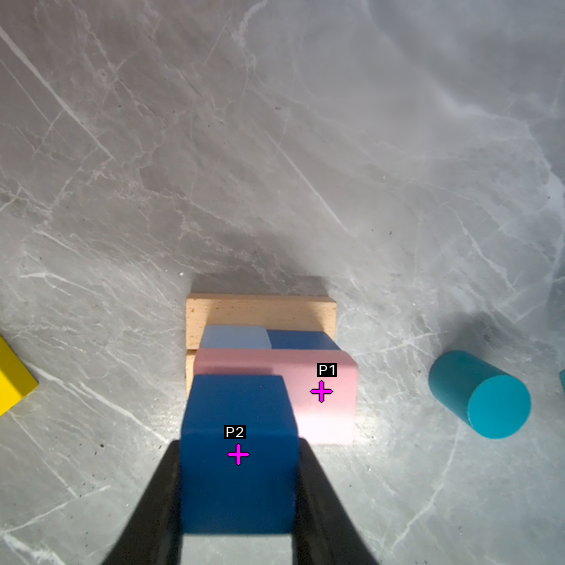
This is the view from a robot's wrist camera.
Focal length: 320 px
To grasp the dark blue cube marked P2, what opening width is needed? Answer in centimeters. 3.0 centimetres
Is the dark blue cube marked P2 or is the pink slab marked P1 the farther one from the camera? the pink slab
